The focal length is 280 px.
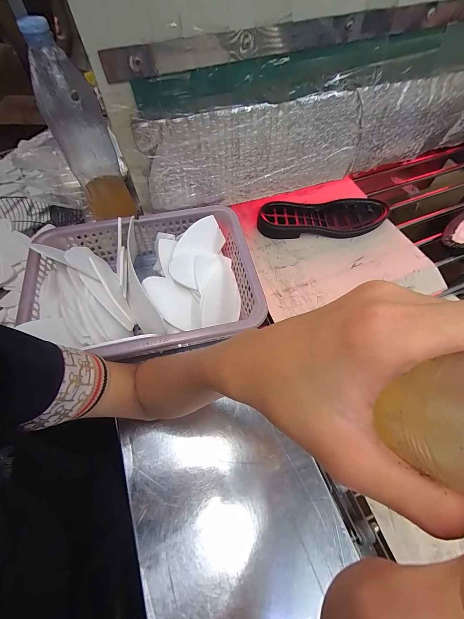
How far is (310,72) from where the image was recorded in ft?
1.245

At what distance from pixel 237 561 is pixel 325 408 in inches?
11.90

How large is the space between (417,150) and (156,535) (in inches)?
29.30

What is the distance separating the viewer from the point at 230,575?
298 mm

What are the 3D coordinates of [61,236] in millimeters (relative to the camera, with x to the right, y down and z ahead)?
(-277, -118, 449)

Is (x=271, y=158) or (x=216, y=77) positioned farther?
(x=271, y=158)

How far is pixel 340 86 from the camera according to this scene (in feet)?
1.324

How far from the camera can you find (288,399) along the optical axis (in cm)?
13.2

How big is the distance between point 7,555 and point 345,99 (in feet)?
2.094

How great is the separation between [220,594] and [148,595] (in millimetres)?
74

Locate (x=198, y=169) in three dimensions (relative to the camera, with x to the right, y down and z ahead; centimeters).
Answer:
(-5.4, -22.2, 43.7)

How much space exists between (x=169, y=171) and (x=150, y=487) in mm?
440

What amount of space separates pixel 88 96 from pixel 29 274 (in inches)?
10.13

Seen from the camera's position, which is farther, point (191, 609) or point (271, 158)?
point (271, 158)

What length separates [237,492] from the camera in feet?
1.103

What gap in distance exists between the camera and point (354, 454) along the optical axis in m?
0.110

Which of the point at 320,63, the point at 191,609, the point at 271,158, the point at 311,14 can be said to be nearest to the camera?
the point at 191,609

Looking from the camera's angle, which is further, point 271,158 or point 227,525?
point 271,158

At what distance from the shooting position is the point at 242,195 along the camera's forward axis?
49.8 cm

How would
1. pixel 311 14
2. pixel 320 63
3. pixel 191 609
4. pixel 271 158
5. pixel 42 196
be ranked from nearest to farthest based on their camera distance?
pixel 191 609
pixel 311 14
pixel 320 63
pixel 271 158
pixel 42 196

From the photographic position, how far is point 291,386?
131 mm

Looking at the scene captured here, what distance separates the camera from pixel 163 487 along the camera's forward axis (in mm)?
336

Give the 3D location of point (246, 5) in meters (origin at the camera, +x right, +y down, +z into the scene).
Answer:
(0.016, -0.328, 0.298)
